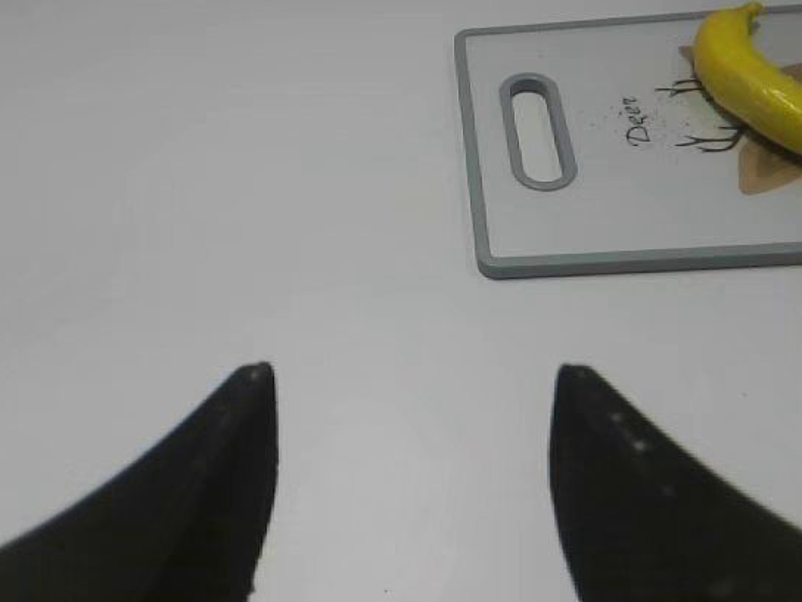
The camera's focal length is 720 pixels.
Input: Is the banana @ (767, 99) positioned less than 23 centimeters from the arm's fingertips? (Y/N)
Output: N
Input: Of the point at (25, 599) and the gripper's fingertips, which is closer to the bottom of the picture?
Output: the point at (25, 599)
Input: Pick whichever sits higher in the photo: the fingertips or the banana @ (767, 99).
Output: the banana @ (767, 99)
